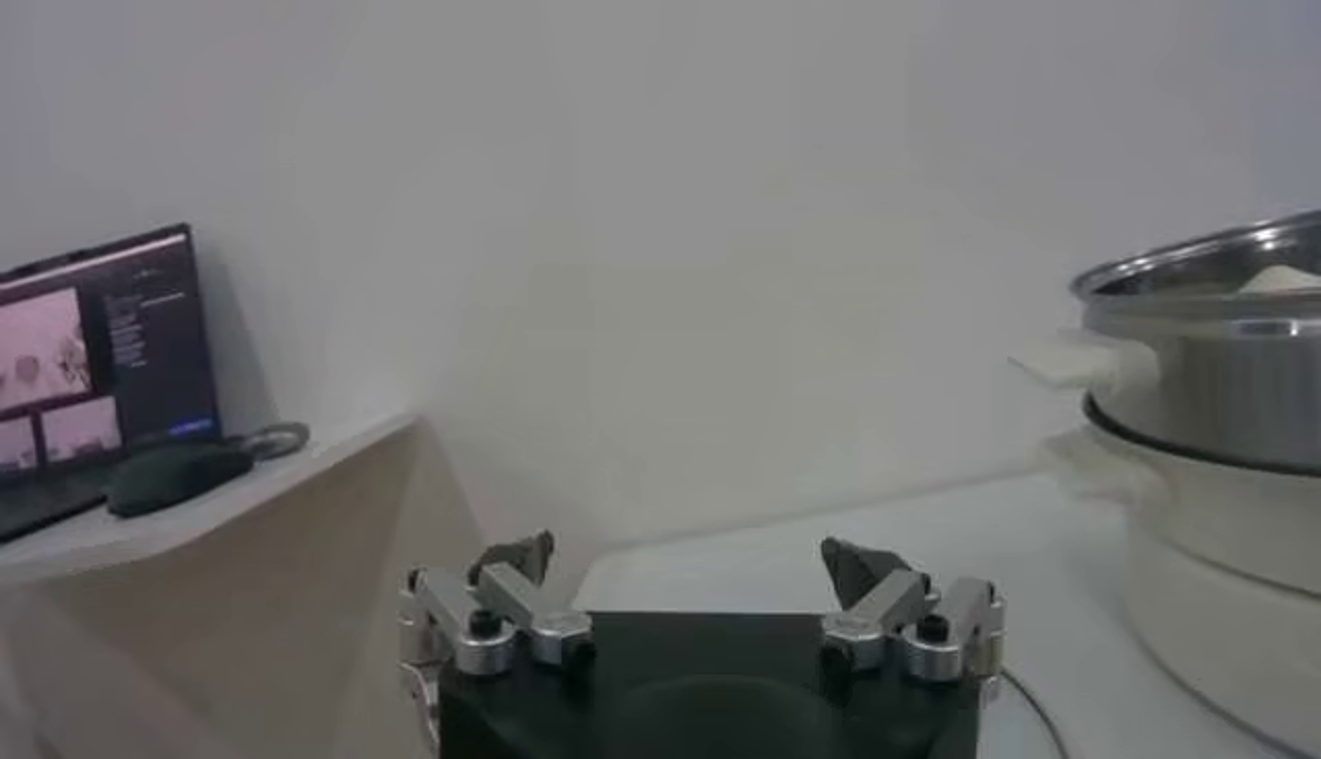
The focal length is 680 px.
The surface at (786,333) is 7 inches above the table.
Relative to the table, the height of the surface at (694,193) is 13 inches.
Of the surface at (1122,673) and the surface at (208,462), the surface at (208,462) is higher.
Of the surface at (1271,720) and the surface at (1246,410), the surface at (1246,410) is higher.
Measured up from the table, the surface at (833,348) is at 6 inches.
